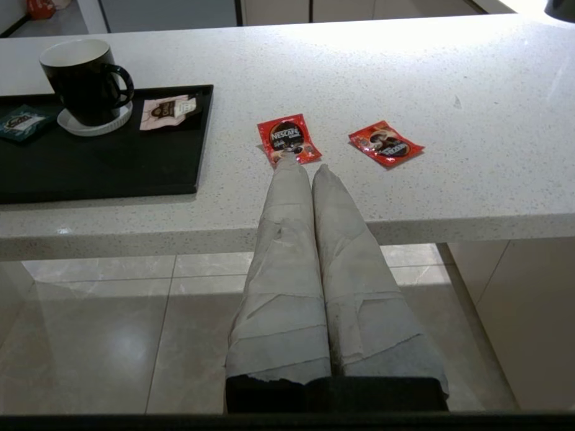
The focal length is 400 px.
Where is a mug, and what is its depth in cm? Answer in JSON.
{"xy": [82, 72], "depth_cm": 50.3}
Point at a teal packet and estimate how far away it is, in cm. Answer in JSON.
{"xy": [24, 121], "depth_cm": 57.2}
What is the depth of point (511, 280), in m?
1.021
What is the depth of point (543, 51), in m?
0.707
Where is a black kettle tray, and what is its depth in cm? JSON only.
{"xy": [132, 162], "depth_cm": 50.8}
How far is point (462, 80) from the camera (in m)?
0.638
